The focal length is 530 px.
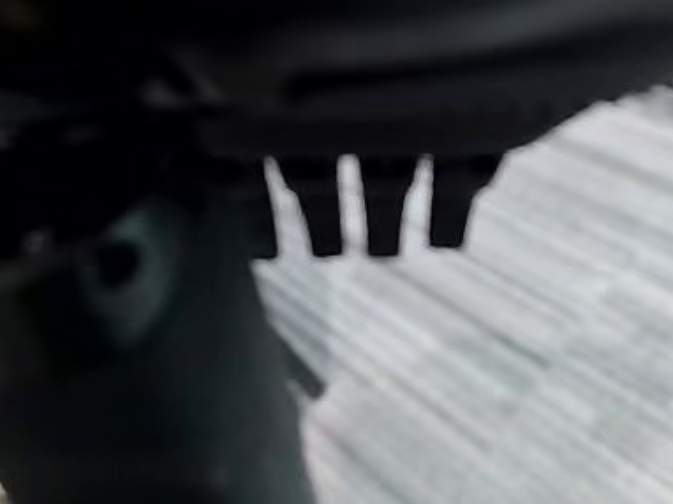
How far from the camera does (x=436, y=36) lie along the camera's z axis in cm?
8.1

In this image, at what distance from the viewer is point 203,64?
0.285 feet

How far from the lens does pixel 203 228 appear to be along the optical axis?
110 millimetres

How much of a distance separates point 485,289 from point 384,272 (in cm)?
12.8

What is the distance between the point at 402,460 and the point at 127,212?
1.711ft

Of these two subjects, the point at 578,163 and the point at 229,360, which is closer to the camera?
the point at 229,360

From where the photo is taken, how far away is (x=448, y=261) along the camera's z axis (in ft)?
2.159

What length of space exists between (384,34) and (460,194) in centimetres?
4.6

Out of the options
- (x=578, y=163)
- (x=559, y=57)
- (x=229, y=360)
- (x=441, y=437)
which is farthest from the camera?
(x=578, y=163)

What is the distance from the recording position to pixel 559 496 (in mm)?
498

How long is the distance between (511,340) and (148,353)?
54.2 centimetres

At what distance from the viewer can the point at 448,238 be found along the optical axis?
14.2 centimetres

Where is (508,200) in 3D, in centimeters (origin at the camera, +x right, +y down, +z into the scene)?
(22.3, -6.7, 67.7)

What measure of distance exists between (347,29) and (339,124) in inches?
0.76

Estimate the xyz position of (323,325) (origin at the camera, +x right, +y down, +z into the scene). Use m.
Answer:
(-0.016, 0.091, 0.666)

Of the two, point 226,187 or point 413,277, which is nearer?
point 226,187

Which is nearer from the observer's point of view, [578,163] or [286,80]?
[286,80]

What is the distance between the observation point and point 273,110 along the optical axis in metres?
0.093

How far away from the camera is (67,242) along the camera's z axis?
95mm

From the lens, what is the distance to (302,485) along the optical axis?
13.6 centimetres

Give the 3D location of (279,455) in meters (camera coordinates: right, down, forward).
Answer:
(-0.013, 0.048, 0.126)

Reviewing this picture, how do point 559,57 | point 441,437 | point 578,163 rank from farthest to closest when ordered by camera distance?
point 578,163 → point 441,437 → point 559,57

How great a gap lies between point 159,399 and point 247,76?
62mm
